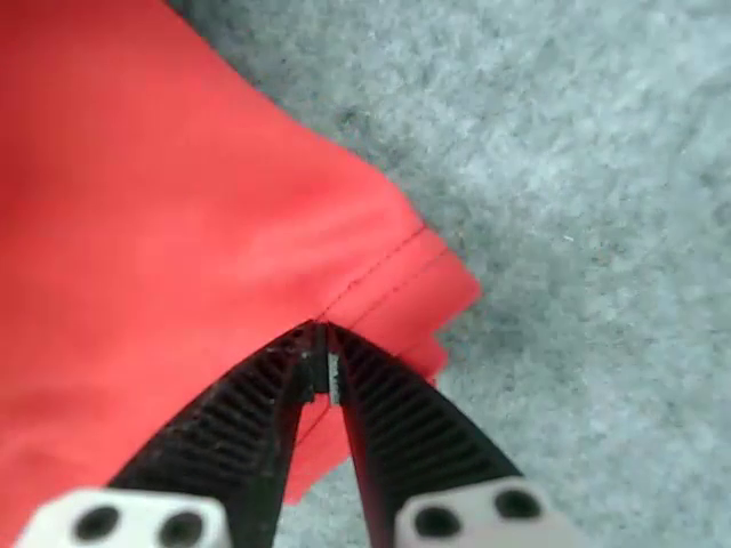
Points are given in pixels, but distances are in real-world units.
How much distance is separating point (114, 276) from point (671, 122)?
141 millimetres

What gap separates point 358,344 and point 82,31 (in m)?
0.091

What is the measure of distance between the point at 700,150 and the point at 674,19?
30 mm

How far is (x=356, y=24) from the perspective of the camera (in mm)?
110

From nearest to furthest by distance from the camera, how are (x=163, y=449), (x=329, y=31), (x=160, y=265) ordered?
(x=163, y=449)
(x=329, y=31)
(x=160, y=265)

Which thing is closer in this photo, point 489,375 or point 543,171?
point 543,171

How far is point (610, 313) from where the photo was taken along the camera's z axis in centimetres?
13.8

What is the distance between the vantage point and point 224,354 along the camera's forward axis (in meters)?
0.149

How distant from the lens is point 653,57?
0.361 ft

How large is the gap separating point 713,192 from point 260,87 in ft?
0.354

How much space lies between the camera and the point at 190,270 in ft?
0.448

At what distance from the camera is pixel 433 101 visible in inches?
4.58

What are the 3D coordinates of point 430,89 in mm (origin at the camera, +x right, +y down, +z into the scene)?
(16, -39, 115)

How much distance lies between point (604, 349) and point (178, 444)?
0.112 metres

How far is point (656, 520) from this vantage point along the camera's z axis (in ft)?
0.563

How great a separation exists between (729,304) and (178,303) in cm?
14.6

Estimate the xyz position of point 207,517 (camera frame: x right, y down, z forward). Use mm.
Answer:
(-21, 35, 74)

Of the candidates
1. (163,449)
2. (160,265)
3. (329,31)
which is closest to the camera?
(163,449)

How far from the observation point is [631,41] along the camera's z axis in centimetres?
10.9

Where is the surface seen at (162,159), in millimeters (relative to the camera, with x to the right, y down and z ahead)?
(-46, -25, 123)

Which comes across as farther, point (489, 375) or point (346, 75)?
point (489, 375)

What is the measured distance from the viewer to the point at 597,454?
160 millimetres

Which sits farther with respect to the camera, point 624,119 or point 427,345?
point 427,345
